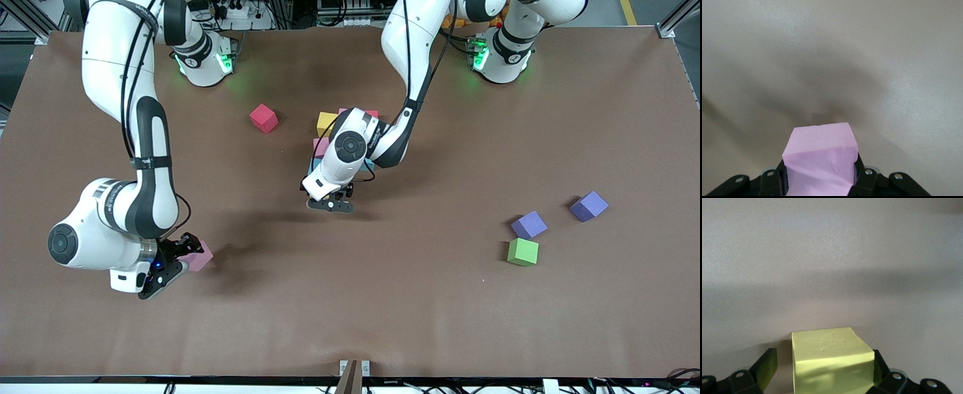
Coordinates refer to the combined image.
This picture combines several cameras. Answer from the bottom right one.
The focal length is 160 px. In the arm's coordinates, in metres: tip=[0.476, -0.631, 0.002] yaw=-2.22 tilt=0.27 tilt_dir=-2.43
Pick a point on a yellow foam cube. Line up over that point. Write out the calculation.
Yellow foam cube: at (832, 360)
Where the gripper would land: (823, 357)
Offset right in the picture ≈ -0.002 m
Offset up in the picture ≈ 0.021 m
Picture right, in the arm's axes = (cos(yaw), sin(yaw)) = (cos(-2.22), sin(-2.22)) = (-0.605, -0.797)
Picture up, in the arm's axes = (-sin(yaw), cos(yaw)) = (0.797, -0.605)
Move = offset right · picture right + offset up · picture up = -0.002 · (-0.605, -0.797) + 0.021 · (0.797, -0.605) = (0.018, -0.011) m
Target = tip + move = (0.476, -0.631) + (0.018, -0.011) = (0.494, -0.642) m
Distance to move = √(0.018² + (-0.011)²) = 0.021 m
Lined up before the move (within 0.02 m)? 0.021 ≥ 0.02, so no
